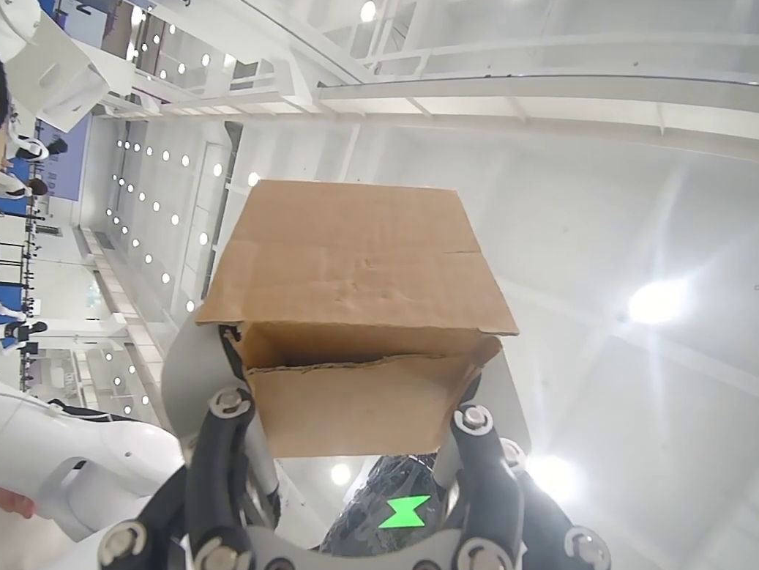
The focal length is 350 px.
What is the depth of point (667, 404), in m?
3.679
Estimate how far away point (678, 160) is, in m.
3.477
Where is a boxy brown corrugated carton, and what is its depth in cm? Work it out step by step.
Position in the image: (367, 304)
Opposite edges: (197, 316), (515, 326)
Size in pixels = √((515 − 197)² + (326 − 316)²) = 318 px
Actual size ≈ 8.6 cm
Distance = focal length × actual size / size in pixels = 350 × 8.6 / 318 = 9.5 cm
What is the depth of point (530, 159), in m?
4.553
